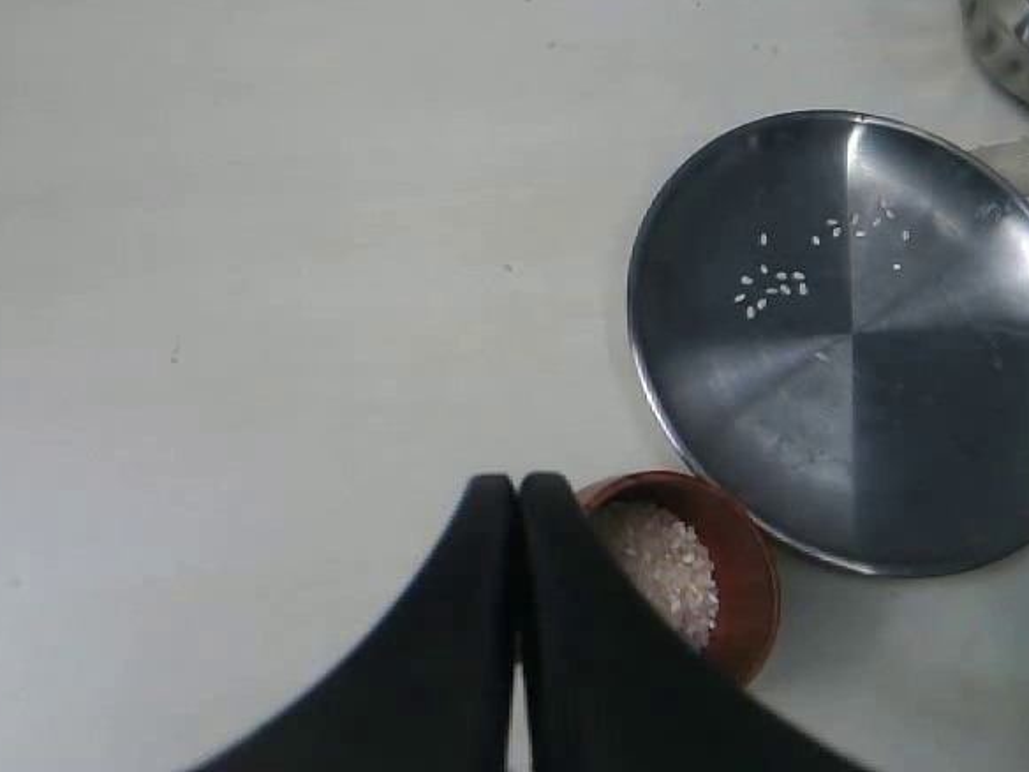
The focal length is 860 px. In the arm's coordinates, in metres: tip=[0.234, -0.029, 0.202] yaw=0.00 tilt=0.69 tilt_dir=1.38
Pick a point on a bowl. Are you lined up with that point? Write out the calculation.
Bowl: pixel (1015, 44)
Going straight down, the gripper lands at: (419, 575)
Offset right in the image ≈ 0.252 m
Offset up in the image ≈ 0.225 m
Image right, in the arm's axes = (cos(yaw), sin(yaw)) = (cos(0.00), sin(0.00)) = (1.000, 0.000)
Image up, in the arm's axes = (-sin(yaw), cos(yaw)) = (0.000, 1.000)
Move = offset right · image right + offset up · image up = 0.252 · (1.000, 0.000) + 0.225 · (0.000, 1.000) = (0.252, 0.225) m
Target = tip + move = (0.234, -0.029) + (0.252, 0.225) = (0.486, 0.196) m
Length of the move = √(0.252² + 0.225²) = 0.338 m
Lined up (within 0.02 m)? 0.338 ≥ 0.02, so no
